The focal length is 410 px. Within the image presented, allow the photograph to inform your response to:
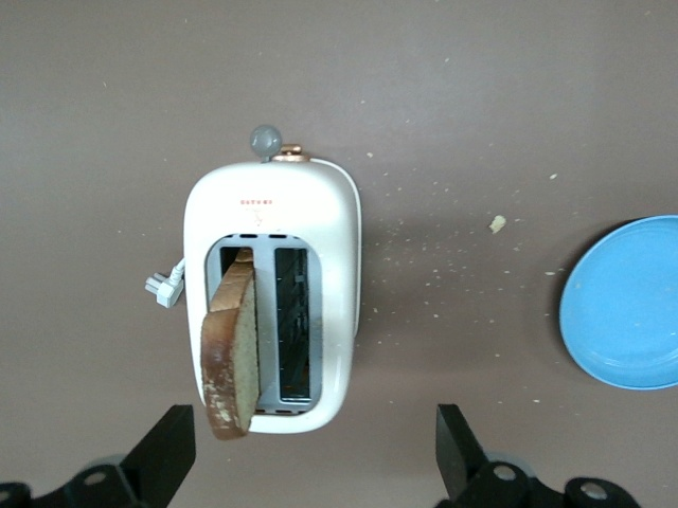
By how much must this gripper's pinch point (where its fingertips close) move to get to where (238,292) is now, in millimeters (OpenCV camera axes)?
(-60, -39, 112)

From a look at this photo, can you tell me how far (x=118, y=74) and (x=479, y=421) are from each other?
1.888ft

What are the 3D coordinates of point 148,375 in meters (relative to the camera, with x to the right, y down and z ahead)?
(-0.245, 0.148, 0.516)

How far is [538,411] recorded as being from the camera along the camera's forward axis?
1.633 feet

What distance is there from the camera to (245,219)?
0.30 m

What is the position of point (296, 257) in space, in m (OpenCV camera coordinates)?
(-0.037, -0.001, 0.328)

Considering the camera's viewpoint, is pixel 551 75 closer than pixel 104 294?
Yes

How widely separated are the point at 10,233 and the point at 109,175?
0.15 m

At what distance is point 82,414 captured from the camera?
1.757 ft

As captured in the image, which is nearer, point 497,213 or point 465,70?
point 465,70

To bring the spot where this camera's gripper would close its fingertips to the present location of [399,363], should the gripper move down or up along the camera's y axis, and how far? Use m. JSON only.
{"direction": "down", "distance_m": 0.064}

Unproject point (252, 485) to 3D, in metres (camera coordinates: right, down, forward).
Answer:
(-0.121, 0.305, 0.548)

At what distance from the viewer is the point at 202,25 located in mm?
418

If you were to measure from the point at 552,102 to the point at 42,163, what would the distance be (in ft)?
1.83

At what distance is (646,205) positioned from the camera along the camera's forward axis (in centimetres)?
43.5

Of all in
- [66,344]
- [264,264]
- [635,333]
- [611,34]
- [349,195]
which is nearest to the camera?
[264,264]

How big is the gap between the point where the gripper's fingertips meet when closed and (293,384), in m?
0.19

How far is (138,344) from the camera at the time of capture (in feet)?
1.66

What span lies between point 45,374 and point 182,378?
0.599ft

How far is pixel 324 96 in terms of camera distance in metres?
0.43

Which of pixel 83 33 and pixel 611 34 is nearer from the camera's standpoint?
pixel 611 34

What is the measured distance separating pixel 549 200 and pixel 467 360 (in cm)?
20.4

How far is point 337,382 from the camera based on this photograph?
0.33 meters

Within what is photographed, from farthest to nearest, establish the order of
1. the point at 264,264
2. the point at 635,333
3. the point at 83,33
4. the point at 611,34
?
the point at 635,333, the point at 83,33, the point at 611,34, the point at 264,264

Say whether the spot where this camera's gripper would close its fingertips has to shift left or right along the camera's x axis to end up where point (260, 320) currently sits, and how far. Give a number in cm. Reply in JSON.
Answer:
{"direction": "left", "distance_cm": 5.4}

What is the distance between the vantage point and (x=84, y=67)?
434 millimetres

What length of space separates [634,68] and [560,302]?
0.806ft
